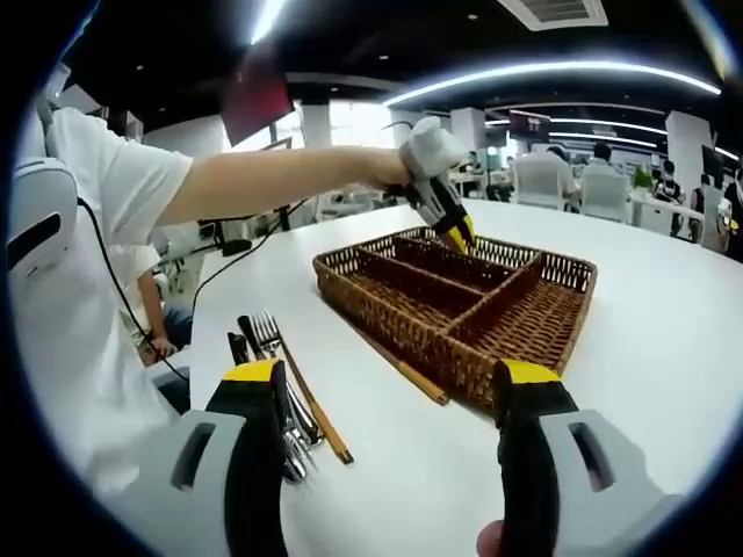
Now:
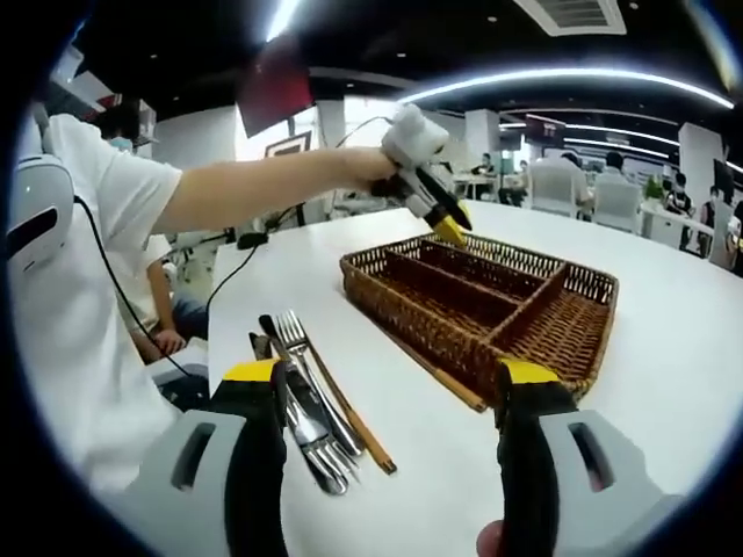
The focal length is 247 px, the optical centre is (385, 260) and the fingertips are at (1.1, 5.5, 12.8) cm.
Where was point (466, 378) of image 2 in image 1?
[428, 370]
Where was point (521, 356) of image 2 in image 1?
[490, 348]
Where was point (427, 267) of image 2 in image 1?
[396, 263]
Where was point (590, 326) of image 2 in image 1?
[567, 315]
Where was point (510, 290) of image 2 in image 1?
[479, 282]
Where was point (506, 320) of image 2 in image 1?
[468, 311]
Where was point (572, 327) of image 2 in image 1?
[548, 317]
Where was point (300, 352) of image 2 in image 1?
[272, 348]
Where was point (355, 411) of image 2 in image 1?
[318, 403]
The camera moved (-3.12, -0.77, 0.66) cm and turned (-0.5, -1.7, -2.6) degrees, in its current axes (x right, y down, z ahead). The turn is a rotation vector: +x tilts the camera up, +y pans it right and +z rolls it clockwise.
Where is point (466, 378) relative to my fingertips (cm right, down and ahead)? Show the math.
Same point in image 1: (428, 370)
Lens distortion: too large to triangulate
Estimated depth ≈ 19.1 cm
Right of the camera ≈ 7.1 cm
Down from the camera ≈ 10.5 cm
Offset = (right, down, depth) - fingertips = (7.1, 10.5, 19.1) - (1.1, 5.5, 12.8) = (6.0, 5.0, 6.3) cm
Between the fingers? no
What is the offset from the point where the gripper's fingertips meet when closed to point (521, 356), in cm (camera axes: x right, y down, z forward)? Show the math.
Same point in image 1: (490, 348)
Lens distortion: too large to triangulate
Estimated depth ≈ 20.5 cm
Right of the camera ≈ 13.6 cm
Down from the camera ≈ 9.7 cm
Offset = (right, down, depth) - fingertips = (13.6, 9.7, 20.5) - (1.1, 5.5, 12.8) = (12.5, 4.2, 7.7) cm
Between the fingers? no
